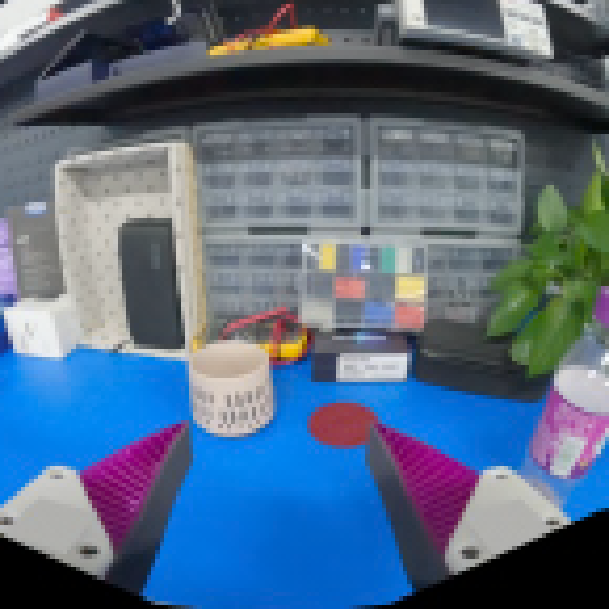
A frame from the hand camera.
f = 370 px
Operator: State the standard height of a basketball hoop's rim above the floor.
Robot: 10 feet (about 3.05 metres)
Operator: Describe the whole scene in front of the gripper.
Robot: A gripper with two magenta-ribbed fingers reaches over a bright blue work surface holding a beige cup and a flat red disc. Behind them are boxes, clear-fronted storage drawers and a colourful compartment case, with a leafy green plant and a bottle on the right. A dark shelf with some equipment on it runs across the top.
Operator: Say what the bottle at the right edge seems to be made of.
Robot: It seems to be made of clear plastic.
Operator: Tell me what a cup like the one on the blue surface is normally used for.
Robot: It is normally used for holding drinks.
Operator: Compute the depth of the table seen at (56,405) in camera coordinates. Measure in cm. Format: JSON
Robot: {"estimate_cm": 43.3}
